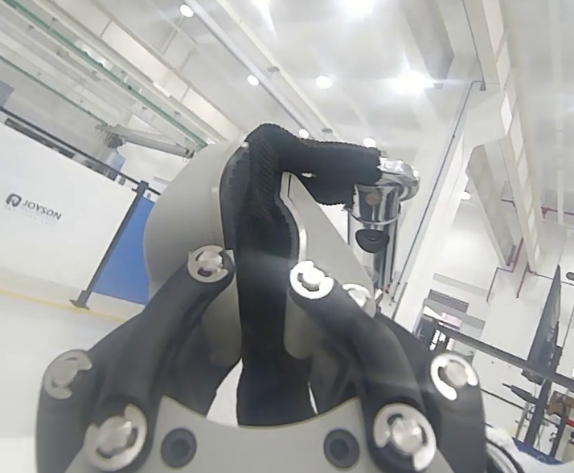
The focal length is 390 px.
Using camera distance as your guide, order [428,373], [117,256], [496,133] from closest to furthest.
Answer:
[428,373], [117,256], [496,133]

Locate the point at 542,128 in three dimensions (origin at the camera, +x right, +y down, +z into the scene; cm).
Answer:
(326.7, -137.2, 484.8)

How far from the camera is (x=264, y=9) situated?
421.2cm

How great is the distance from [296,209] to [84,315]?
3.42 meters

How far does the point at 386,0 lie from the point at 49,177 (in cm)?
362.0

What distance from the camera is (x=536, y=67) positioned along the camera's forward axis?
4.13 metres

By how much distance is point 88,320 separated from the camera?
302.3cm

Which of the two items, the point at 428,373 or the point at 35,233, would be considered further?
the point at 35,233

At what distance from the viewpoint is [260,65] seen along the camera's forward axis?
4674 mm

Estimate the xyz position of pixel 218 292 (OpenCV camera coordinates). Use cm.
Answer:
(-1.6, 1.3, 8.9)

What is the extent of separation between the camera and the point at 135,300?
3557 millimetres

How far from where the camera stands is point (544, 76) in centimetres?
418.1

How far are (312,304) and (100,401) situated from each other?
45 millimetres

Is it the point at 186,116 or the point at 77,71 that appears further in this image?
the point at 186,116

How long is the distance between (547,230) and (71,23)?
8.36 m

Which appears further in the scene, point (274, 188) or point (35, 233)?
point (35, 233)

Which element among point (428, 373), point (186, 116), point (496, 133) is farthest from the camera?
point (186, 116)

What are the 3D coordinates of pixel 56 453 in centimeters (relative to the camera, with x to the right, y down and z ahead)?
(-3.8, 3.6, 6.4)

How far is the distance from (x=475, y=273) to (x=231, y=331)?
25.063ft

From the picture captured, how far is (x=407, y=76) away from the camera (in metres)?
4.53

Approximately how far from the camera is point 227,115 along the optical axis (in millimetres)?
6255

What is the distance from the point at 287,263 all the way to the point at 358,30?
474.3cm

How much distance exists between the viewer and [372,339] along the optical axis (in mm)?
80
